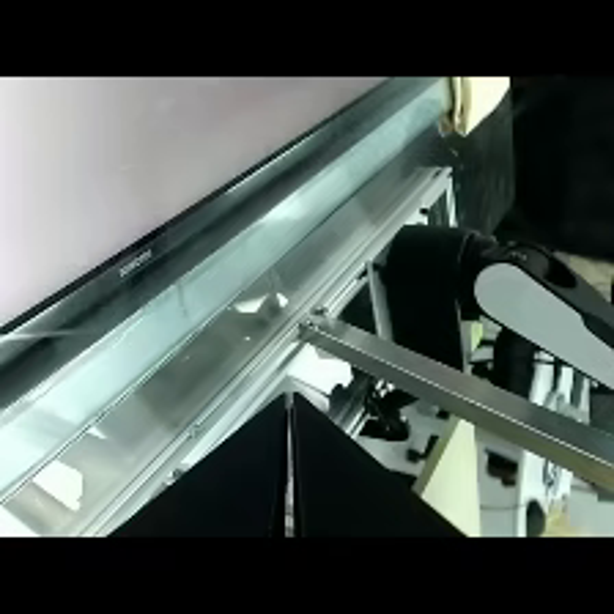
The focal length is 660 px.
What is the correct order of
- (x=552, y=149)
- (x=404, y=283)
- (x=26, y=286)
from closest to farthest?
(x=26, y=286)
(x=404, y=283)
(x=552, y=149)

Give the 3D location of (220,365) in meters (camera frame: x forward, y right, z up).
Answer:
(0.467, -0.046, -0.034)

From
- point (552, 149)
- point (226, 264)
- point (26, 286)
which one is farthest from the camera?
point (552, 149)

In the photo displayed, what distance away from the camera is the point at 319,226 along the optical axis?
1.843ft

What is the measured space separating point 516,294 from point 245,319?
0.839 ft

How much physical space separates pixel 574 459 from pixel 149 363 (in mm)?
254

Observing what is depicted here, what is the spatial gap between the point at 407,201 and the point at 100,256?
16.17 inches

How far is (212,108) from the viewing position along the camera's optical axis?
43.3 cm

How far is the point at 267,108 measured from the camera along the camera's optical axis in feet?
1.60

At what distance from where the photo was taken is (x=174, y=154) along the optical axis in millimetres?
412

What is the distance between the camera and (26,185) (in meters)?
0.32

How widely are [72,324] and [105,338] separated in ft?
0.07

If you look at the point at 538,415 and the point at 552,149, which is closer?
the point at 538,415

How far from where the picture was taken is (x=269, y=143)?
0.50 m

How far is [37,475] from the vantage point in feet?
1.12

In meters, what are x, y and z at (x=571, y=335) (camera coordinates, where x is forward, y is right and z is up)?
(0.577, 0.250, -0.016)

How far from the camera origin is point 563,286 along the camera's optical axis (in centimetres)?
58.3

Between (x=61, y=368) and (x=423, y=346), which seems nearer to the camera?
(x=61, y=368)

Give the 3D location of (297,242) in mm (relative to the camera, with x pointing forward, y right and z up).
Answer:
(533, 9, 61)

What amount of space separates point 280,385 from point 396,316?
7.79 inches

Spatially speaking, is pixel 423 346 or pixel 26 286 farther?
pixel 423 346

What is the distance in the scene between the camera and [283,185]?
20.28 inches

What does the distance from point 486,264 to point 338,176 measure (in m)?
0.15
